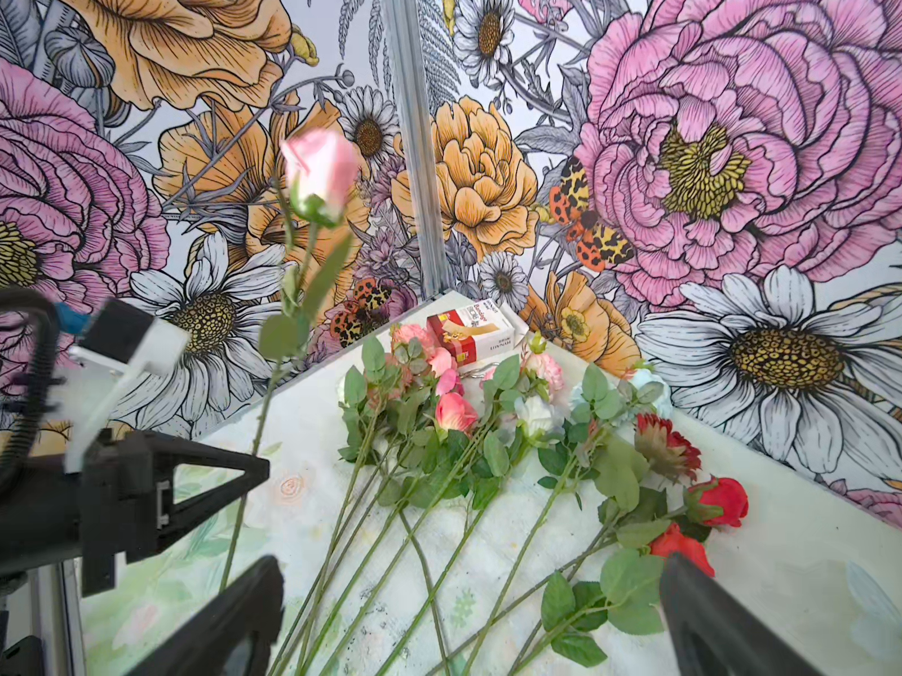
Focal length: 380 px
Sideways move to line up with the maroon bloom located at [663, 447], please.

right by 23.0 centimeters

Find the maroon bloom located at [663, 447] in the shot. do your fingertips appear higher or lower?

lower

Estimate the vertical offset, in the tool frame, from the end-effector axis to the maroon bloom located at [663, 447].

down by 20.8 centimeters

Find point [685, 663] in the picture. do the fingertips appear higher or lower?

higher

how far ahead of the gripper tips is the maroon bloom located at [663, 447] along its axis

approx. 29.7 centimeters

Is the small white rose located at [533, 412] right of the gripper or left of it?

right

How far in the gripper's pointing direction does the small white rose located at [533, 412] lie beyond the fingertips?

approx. 35.9 centimeters

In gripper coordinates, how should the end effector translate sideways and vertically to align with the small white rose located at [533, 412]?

right by 8.2 centimeters; down by 20.5 centimeters

